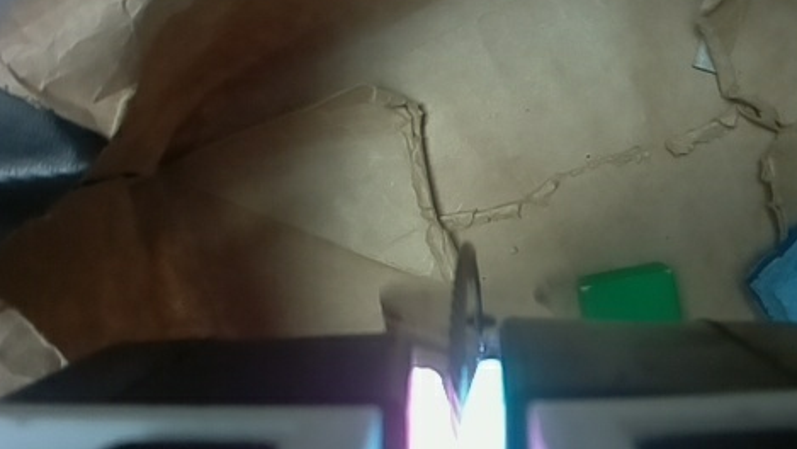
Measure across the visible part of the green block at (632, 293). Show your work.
True span ≈ 3.1 cm
Edge pixels: (578, 293), (677, 293)
Span in the image = 677 − 578 = 99 px
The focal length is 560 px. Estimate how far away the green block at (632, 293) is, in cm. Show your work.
Depth = focal length × true span ÷ span in the image = 560 × 3.1 ÷ 99 = 17.5 cm
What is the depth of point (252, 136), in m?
0.19
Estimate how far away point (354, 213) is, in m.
0.19
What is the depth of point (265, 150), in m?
0.19
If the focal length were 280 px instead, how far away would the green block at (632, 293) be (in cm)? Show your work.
Depth = focal length × true span ÷ span in the image = 280 × 3.1 ÷ 99 = 8.8 cm
